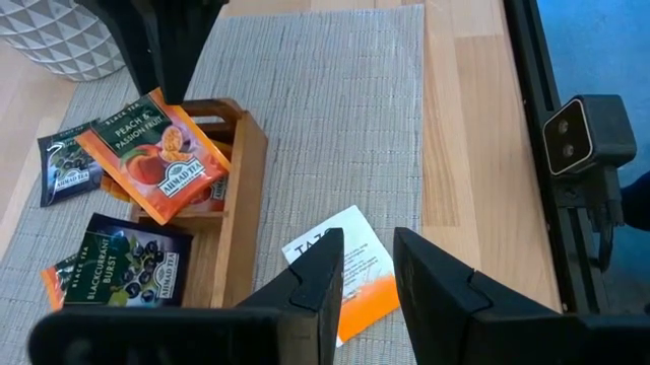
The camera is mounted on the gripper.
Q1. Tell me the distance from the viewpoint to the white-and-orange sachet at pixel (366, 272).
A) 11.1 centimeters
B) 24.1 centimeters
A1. B) 24.1 centimeters

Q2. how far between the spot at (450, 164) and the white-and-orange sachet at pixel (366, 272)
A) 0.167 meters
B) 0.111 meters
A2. B) 0.111 meters

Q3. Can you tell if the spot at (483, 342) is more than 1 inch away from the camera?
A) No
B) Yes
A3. B) Yes

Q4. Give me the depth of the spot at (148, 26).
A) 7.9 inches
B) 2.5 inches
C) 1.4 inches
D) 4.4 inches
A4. A) 7.9 inches

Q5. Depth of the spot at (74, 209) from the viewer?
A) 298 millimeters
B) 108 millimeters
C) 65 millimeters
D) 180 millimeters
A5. A) 298 millimeters

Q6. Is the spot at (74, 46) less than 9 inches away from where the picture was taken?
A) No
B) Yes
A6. A) No

